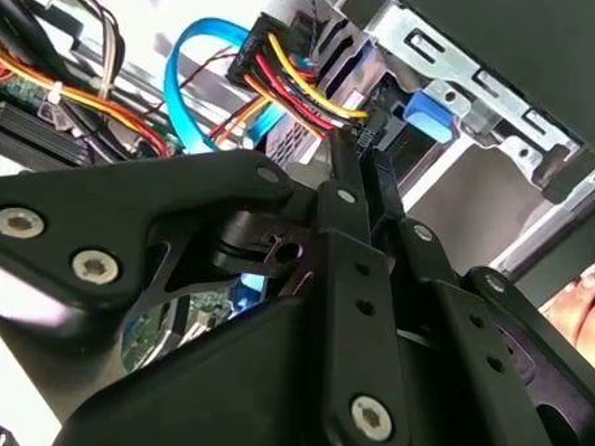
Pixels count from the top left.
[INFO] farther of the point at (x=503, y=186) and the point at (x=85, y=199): point at (x=503, y=186)
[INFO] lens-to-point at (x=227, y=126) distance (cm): 26.3
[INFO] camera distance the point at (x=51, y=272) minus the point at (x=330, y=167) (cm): -7.2
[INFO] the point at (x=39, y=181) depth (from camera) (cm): 7.9
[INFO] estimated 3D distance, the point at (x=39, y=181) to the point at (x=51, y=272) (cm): 2.0
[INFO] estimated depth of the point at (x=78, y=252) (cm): 7.2
